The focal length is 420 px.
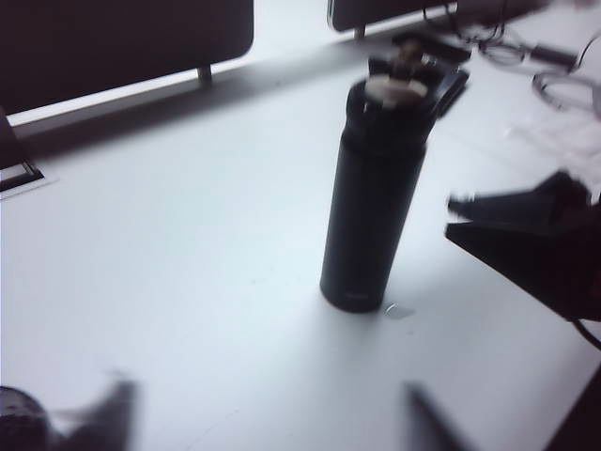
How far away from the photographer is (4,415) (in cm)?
24.0

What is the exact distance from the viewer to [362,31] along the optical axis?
3.173 feet

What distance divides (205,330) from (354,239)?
0.157 meters

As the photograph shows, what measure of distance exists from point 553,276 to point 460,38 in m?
0.950

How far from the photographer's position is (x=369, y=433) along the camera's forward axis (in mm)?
326

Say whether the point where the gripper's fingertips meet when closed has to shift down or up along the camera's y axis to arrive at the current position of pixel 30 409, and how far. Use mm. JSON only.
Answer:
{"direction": "down", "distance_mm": 61}

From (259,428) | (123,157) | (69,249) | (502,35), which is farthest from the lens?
(502,35)

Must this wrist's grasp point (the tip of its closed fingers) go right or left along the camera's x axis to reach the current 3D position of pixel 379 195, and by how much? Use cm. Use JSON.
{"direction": "right", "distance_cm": 6.1}

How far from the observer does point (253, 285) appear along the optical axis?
421 millimetres

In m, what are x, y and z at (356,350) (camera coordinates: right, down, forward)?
(0.042, 0.110, 0.376)

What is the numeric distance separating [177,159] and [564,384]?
49.7 centimetres

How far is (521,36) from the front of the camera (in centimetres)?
106.7

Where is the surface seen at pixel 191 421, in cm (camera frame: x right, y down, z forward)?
(-8.8, 14.6, 32.1)

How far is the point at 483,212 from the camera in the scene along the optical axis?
29.4 centimetres

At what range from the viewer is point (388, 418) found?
33.5 centimetres

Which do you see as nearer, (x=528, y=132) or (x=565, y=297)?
(x=565, y=297)

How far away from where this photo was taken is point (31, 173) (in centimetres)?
52.1

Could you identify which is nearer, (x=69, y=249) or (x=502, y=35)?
(x=69, y=249)

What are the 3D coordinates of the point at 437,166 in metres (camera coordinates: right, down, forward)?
(0.182, -0.085, 0.603)

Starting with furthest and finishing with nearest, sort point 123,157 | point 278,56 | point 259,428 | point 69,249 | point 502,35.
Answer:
point 502,35 → point 278,56 → point 123,157 → point 69,249 → point 259,428

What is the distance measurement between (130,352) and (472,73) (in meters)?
0.811

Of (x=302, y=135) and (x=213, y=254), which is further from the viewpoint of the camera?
(x=302, y=135)

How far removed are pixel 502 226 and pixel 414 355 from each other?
180mm

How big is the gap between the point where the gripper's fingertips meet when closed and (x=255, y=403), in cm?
26.2

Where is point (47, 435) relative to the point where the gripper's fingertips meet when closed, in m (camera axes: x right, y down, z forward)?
(-0.130, 0.073, 0.132)

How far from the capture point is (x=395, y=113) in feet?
0.866

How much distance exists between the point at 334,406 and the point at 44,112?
58.8cm
